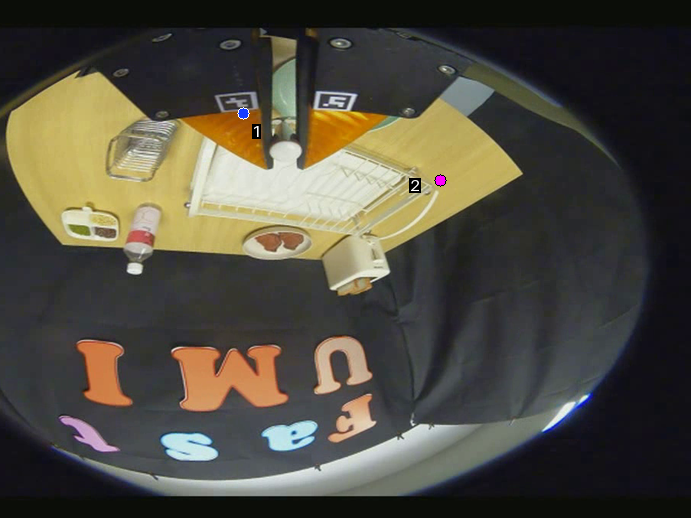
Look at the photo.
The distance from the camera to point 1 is 7.7 cm.
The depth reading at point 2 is 55.2 cm.
